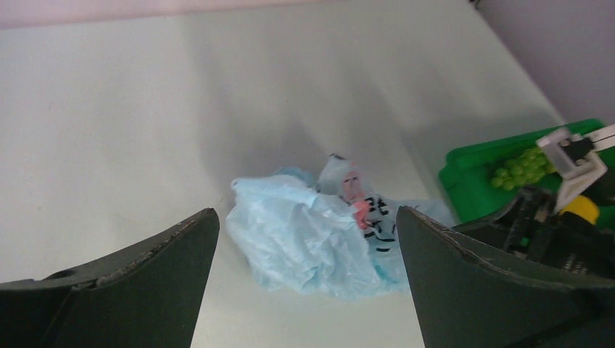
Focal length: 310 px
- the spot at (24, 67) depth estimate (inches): 19.2
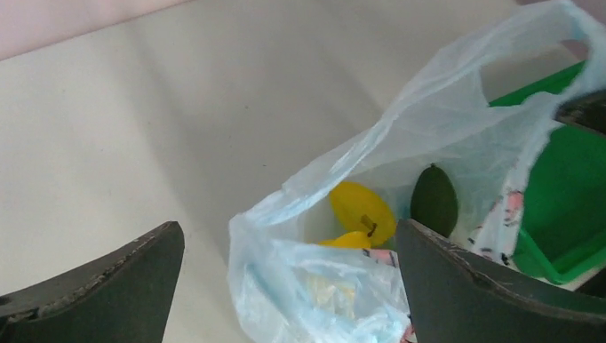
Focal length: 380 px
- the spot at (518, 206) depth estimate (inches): 13.0
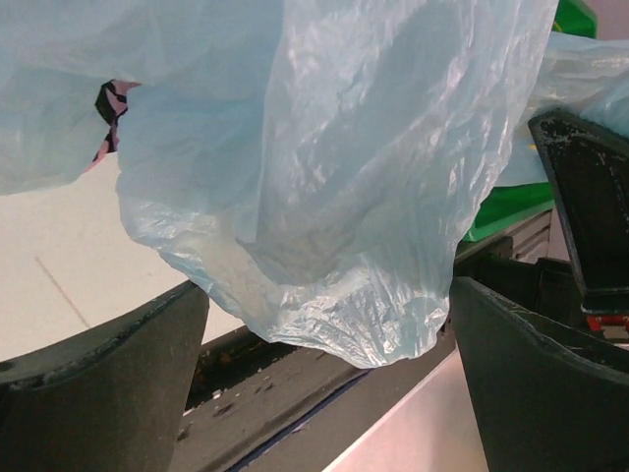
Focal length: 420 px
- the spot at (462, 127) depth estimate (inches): 4.5
